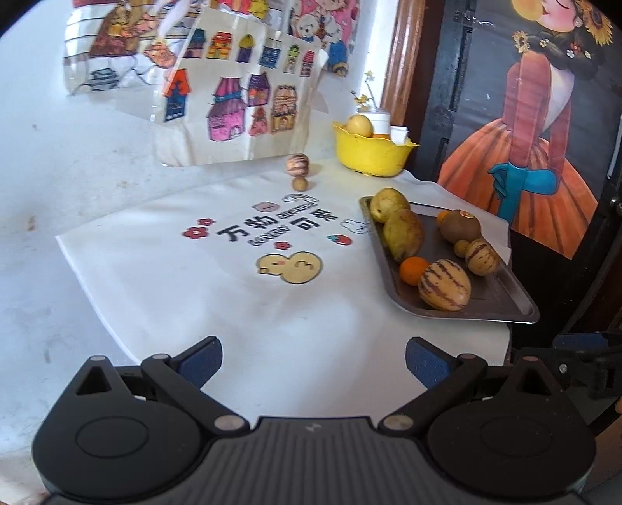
The spot at [281, 28] sits thirty-nine centimetres from the camera.
The picture puts the spot at [387, 365] at a depth of twenty-one centimetres.
When the spot at [495, 75] and the spot at [169, 148] are compared by camera distance, the farther is the spot at [495, 75].
Going straight from the spot at [281, 28] to the spot at [169, 148] covers thirty-one centimetres.
The distance from the camera to the spot at [104, 372] is seven centimetres.
The picture puts the spot at [102, 370] at a depth of seven centimetres.
The picture puts the spot at [112, 163] at a depth of thirty centimetres.
